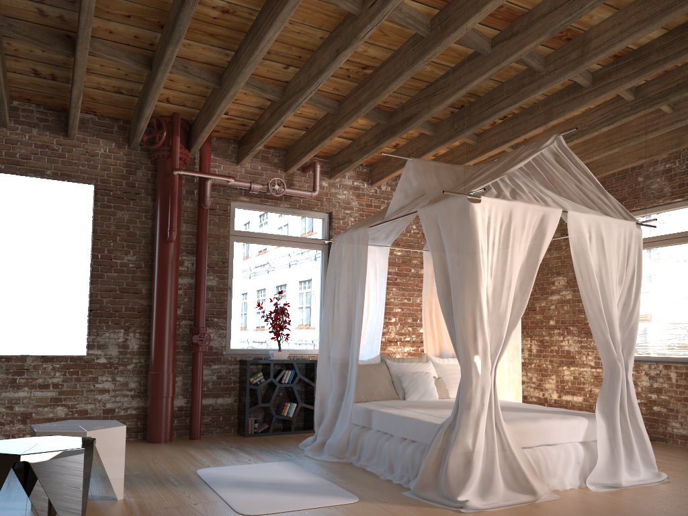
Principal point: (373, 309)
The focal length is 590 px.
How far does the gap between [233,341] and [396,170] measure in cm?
280

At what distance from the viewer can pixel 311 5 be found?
4.32 metres

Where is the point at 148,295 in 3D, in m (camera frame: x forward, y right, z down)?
(6.35, -2.42, -0.15)

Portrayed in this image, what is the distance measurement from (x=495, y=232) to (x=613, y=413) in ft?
5.90

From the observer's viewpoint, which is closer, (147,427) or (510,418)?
(510,418)

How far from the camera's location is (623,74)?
16.5 feet

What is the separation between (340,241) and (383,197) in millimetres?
2225

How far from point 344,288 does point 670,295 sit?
12.3 ft

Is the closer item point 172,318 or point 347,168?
point 172,318

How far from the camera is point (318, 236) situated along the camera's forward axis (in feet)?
24.4

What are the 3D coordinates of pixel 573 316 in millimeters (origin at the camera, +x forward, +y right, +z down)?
(7750, 2615, 98)

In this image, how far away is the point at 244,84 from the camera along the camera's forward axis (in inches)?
210

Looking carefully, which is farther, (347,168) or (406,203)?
(347,168)

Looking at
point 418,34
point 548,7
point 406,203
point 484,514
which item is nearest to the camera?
point 484,514

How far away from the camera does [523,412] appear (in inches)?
197

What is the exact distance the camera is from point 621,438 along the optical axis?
4.71m

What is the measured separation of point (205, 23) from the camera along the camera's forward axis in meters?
4.53

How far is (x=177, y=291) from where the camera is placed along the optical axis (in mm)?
6266

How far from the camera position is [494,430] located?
4037 millimetres

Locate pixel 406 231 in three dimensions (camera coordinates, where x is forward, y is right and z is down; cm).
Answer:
(797, 44, -105)

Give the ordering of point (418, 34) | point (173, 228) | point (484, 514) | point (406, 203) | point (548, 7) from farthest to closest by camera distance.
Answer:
point (173, 228) > point (406, 203) > point (418, 34) > point (548, 7) > point (484, 514)

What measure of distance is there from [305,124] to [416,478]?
402 cm

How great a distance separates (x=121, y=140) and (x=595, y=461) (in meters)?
5.58
